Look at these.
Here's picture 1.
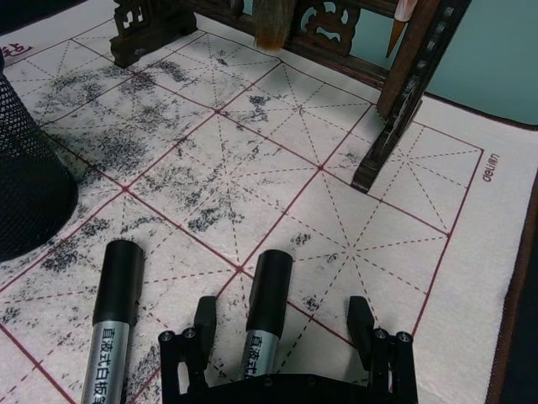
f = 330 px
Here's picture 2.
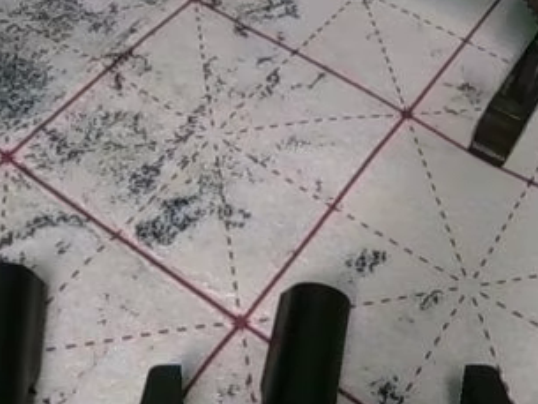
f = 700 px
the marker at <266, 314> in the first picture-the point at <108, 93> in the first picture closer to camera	the marker at <266, 314> in the first picture
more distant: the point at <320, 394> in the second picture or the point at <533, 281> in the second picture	the point at <533, 281> in the second picture
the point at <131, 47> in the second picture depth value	26.5cm
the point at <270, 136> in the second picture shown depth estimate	24.3cm
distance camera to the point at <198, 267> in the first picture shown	19.7cm
